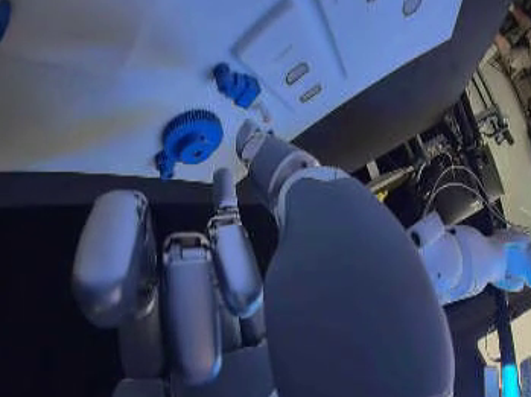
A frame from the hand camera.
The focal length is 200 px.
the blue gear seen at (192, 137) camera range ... 0.175 metres
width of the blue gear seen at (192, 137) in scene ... 0.045 metres
